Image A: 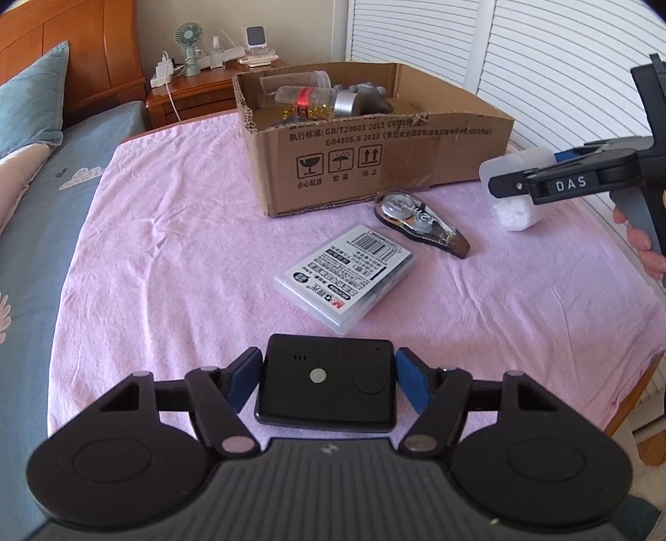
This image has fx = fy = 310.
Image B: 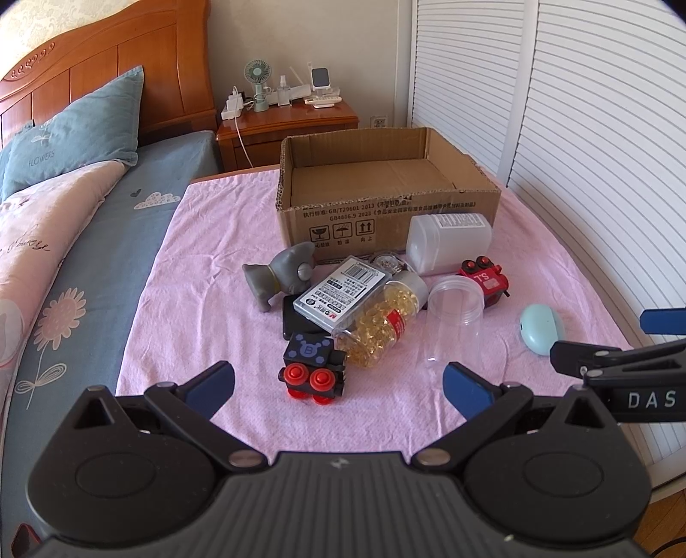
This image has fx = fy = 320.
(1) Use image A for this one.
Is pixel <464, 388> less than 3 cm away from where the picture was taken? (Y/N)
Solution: N.
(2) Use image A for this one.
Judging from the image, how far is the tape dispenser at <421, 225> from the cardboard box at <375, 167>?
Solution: About 5.9 cm.
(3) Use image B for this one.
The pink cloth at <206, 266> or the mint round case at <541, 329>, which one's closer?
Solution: The mint round case, it seems.
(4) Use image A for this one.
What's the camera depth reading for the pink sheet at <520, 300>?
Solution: I'd estimate 19.8 cm.
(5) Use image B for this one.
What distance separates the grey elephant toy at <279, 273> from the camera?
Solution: 30.3 cm or so.
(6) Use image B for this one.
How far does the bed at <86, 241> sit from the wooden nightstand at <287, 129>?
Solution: They're about 69.8 cm apart.
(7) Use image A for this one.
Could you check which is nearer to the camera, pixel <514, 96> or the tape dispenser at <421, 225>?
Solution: The closer one is the tape dispenser at <421, 225>.
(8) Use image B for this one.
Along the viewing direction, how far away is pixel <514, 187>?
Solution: I'd estimate 70.4 cm.
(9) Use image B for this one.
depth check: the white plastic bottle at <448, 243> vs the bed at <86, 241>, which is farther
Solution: I think the bed.
